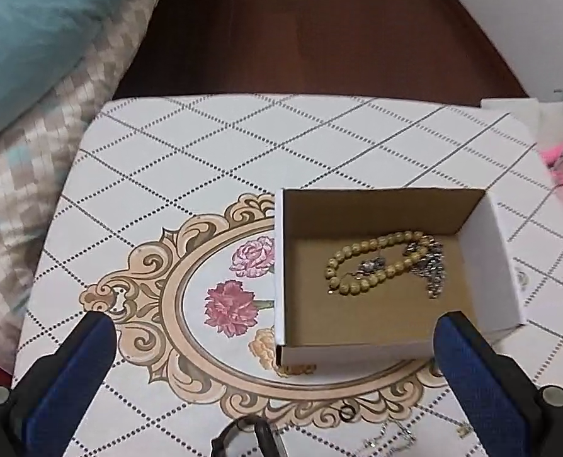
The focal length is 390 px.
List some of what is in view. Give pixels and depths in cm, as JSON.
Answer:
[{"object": "bench", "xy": [206, 163], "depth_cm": 37.8}, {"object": "cardboard box", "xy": [490, 264], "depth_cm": 27.6}]

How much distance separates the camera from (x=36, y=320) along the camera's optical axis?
0.288 meters

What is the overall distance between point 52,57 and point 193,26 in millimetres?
1038

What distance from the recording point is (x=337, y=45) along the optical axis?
1.207 metres

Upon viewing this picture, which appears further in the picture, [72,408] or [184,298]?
[184,298]

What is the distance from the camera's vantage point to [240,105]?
421 millimetres

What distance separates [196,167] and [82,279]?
15.6 centimetres

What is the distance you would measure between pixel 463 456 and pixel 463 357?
230mm

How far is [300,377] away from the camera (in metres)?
0.278

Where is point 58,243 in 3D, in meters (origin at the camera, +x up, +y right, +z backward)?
(-0.017, -0.213, -0.328)

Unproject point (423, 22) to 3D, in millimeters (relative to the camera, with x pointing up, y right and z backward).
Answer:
(818, 581, -1324)

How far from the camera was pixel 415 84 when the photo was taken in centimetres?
111.8

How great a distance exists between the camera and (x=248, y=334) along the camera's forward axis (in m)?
0.294

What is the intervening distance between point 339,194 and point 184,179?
163mm

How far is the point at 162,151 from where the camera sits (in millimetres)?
386

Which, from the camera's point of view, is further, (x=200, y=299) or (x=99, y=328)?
(x=200, y=299)

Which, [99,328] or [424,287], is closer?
[99,328]

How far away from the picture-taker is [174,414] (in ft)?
0.851
